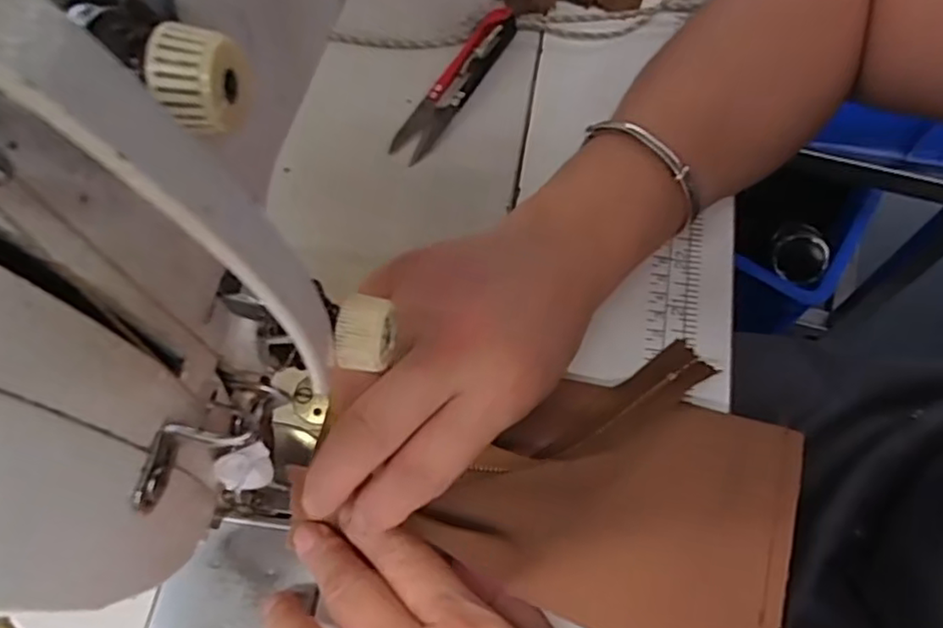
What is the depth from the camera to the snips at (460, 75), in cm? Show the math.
Opposite edges: (507, 6), (395, 155)
True size across the view ~ 10.0 cm
Apparent size = sqrt((507 - 395)**2 + (155 - 6)**2) = 186 px
Focal length ~ 660 px
Distance from the camera = focal length * true size / apparent size = 660 * 10.0 / 186 = 35.5 cm
